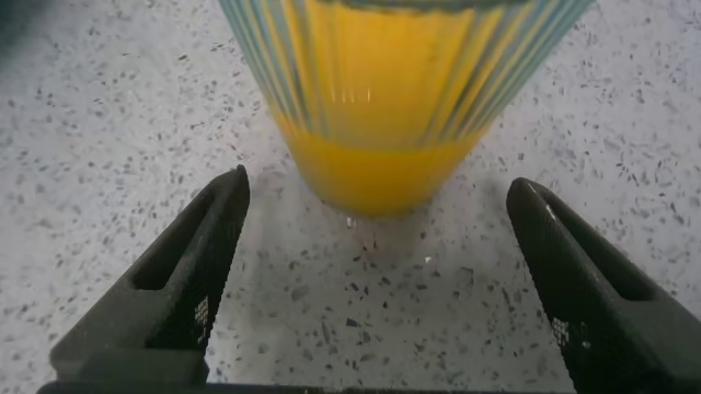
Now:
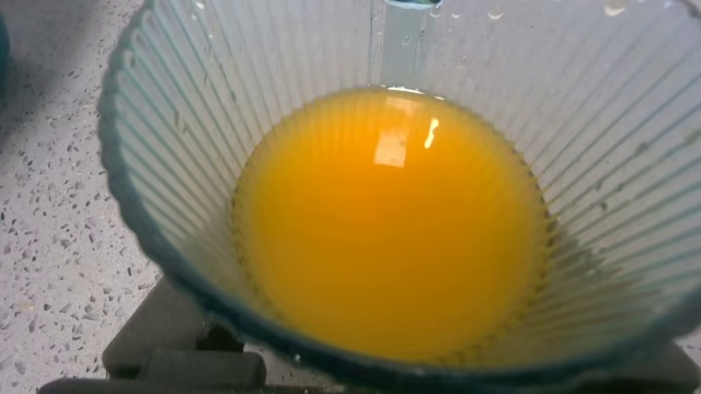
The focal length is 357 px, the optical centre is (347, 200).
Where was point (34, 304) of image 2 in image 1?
[80, 162]
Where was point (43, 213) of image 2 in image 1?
[75, 89]
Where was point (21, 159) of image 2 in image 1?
[47, 41]
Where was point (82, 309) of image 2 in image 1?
[122, 166]
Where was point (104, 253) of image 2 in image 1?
[135, 122]
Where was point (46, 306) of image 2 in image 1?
[91, 164]
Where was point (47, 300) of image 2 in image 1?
[91, 159]
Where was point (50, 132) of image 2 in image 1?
[70, 18]
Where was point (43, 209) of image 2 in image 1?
[75, 85]
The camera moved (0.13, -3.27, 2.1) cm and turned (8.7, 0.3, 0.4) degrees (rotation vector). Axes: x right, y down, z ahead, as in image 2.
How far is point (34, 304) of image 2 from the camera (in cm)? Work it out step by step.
In image 1: (80, 162)
Lens distortion: small
Corrected for the turn = (80, 162) rotated by (-8.7, -0.3, -0.4) degrees = (78, 218)
Disparity in y = 218 - 304 = -86 px
Pixels from centre = 218 - 200 = 18 px
Depth = (focal length · move down - pixels from centre · move ahead) / disparity = (357 · (-3.27) - 18 · 2.1) / (-86) = (-1167.39 - 37.8) / (-86) = -1205.19 / (-86) = 14.0 cm
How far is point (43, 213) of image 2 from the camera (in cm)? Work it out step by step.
In image 1: (75, 89)
Lens distortion: small
Corrected for the turn = (75, 89) rotated by (-8.7, -0.3, -0.4) degrees = (81, 148)
Disparity in y = 148 - 213 = -65 px
Pixels from centre = 148 - 200 = -52 px
Depth = (focal length · move down - pixels from centre · move ahead) / disparity = (357 · (-3.27) - (-52) · 2.1) / (-65) = (-1167.39 - (-109.2)) / (-65) = -1058.19 / (-65) = 16.3 cm
